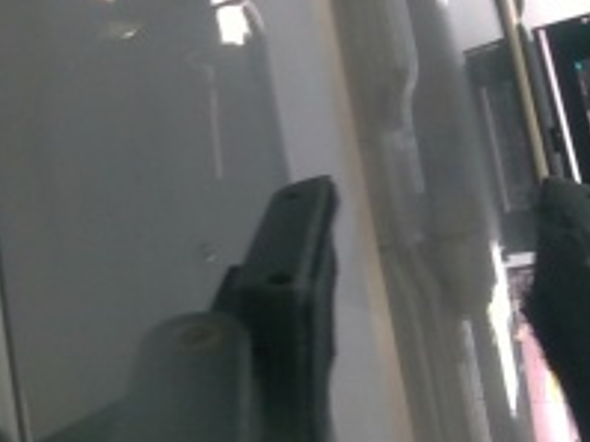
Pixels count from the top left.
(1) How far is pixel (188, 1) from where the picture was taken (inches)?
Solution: Looks like 9.8 in.
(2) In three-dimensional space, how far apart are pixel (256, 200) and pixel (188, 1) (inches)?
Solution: That's roughly 3.2 in.
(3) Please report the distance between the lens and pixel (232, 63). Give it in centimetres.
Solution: The camera is 27.0 cm from pixel (232, 63).
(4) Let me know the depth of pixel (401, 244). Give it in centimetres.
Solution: Around 9.7 cm.
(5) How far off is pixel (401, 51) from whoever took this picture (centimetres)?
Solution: Pixel (401, 51) sits about 9.5 cm away.
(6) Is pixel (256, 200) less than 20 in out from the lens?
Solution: yes
